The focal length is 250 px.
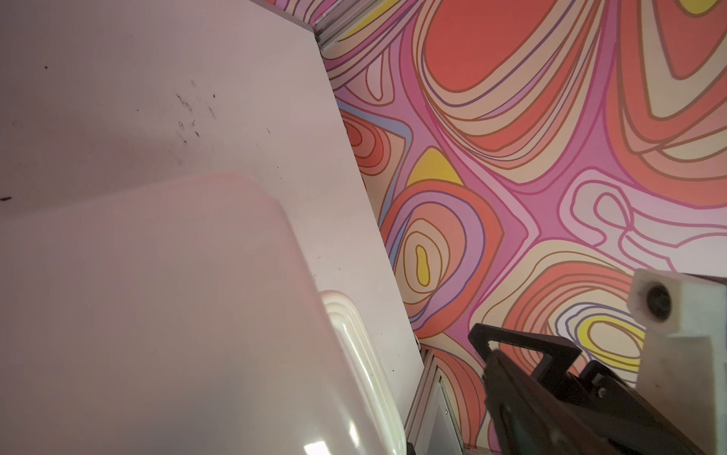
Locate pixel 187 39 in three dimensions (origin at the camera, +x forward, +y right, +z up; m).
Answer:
(0.281, -0.197, 0.190)

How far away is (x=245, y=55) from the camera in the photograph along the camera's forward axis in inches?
13.58

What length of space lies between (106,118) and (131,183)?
5.2cm

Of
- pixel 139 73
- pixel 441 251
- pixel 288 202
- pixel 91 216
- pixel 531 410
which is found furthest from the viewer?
pixel 441 251

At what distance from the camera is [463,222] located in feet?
1.713

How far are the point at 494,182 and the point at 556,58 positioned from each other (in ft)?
0.635

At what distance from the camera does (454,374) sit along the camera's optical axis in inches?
24.90

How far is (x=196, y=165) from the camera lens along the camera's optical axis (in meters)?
0.260

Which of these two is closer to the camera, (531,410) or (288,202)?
(531,410)

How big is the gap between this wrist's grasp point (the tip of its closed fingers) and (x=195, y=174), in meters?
0.256

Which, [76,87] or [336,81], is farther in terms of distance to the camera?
[336,81]

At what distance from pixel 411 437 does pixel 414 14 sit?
74.3cm

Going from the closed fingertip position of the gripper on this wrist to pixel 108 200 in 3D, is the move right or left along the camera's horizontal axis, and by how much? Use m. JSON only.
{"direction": "left", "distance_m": 0.200}

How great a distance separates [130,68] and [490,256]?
0.579 metres

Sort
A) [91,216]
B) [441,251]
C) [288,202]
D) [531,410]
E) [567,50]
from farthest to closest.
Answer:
[441,251]
[567,50]
[288,202]
[91,216]
[531,410]

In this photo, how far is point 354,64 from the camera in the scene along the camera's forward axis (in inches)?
21.64

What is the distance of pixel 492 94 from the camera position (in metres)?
0.445

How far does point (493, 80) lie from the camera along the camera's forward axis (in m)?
0.439

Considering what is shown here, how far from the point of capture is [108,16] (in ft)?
0.738

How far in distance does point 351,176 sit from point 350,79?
0.221 metres

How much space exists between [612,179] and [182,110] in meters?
0.592

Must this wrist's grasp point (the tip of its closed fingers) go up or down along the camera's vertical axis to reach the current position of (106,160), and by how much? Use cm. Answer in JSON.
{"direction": "up", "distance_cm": 9.8}

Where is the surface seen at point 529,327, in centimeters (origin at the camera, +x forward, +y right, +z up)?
(51.4, 33.2, -19.7)

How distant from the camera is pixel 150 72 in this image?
9.57 inches

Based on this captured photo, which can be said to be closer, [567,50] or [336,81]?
[567,50]

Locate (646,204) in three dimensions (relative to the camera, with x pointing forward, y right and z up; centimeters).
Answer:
(38.6, 42.7, 2.7)

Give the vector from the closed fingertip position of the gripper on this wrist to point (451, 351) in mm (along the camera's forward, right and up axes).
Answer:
(523, 209, -240)
